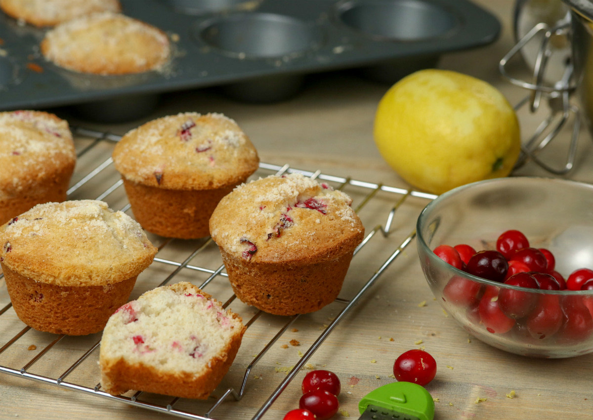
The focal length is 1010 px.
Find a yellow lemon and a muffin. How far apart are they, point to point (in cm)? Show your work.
Yellow lemon: pixel (445, 130), depth ≈ 56.0 cm
Muffin: pixel (285, 242), depth ≈ 45.6 cm
Offset in the image plane ≈ 10.5 cm
Depth offset = 56.0 − 45.6 = 10.4 cm
Distance = √(offset in the image plane² + depth offset²) = √(10.5² + 10.4²) = 14.8 cm
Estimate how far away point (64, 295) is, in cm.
45.0
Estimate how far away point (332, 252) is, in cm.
45.8
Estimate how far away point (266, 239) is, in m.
0.457
